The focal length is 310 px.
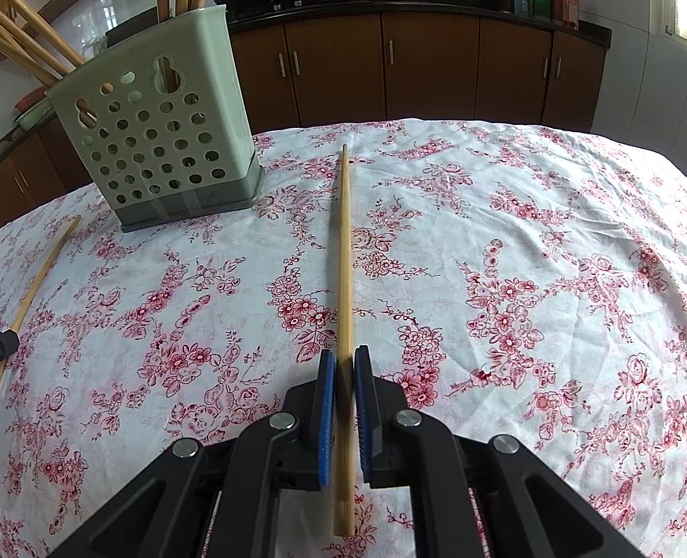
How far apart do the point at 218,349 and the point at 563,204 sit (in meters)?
0.252

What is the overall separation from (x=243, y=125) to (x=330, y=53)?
1136mm

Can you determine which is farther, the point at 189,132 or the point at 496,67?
the point at 496,67

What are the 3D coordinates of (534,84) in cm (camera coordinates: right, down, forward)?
(87.8, -90.0, 104.9)

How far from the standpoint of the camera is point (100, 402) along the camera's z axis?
12.1 centimetres

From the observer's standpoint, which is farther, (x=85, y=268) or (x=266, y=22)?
(x=266, y=22)

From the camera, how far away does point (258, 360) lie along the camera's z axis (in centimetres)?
13.6

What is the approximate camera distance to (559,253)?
162 millimetres

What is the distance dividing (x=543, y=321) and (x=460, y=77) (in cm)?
135.7

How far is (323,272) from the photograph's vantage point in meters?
0.167

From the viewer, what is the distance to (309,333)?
143 mm

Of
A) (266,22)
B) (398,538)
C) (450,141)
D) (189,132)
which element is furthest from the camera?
(266,22)

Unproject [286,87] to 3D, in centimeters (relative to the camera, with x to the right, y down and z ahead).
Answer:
(-23.8, -79.2, 112.0)

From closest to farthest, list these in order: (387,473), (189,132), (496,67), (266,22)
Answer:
(387,473) → (189,132) → (266,22) → (496,67)

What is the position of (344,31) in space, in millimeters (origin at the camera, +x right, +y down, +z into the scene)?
(2, -957, 944)

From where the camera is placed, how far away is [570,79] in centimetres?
98.4

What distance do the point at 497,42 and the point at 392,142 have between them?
1.258 metres

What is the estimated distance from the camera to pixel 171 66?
128mm

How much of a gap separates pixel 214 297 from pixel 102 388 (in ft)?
0.282

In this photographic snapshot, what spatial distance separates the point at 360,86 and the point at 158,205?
3.949 ft

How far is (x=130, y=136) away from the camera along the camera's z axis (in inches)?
6.24

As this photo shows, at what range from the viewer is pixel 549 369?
116 millimetres

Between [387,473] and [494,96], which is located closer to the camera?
[387,473]
